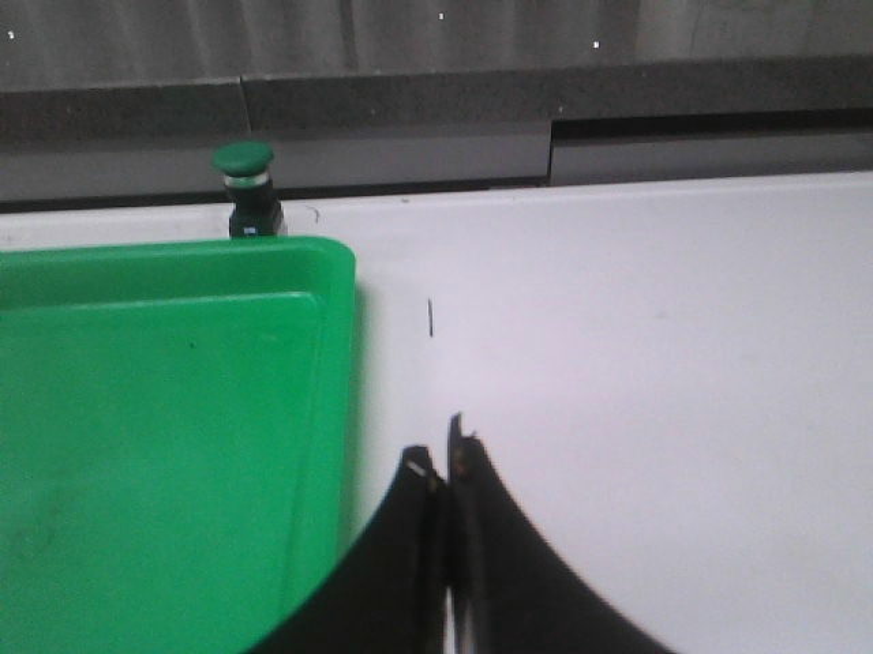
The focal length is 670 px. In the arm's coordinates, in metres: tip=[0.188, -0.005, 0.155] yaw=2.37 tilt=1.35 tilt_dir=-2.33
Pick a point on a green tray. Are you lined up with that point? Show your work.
Green tray: pixel (152, 410)
Spot straight below the gripper: below the image
Gap right in the image ~ -0.152 m
Gap up in the image ~ 0.173 m
Image right, in the arm's axes = (cos(yaw), sin(yaw)) = (cos(2.37), sin(2.37)) = (-0.717, 0.697)
Image up, in the arm's axes = (-sin(yaw), cos(yaw)) = (-0.697, -0.717)
Move = gap right * image right + gap up * image up = -0.152 * (-0.717, 0.697) + 0.173 * (-0.697, -0.717) = (-0.012, -0.230) m
New position = tip + move = (0.188, -0.005) + (-0.012, -0.230) = (0.176, -0.235) m
Distance to move = sqrt((-0.012)**2 + (-0.230)**2) = 0.230 m
Lined up (within 0.02 m)? 0.230 >= 0.02, so no
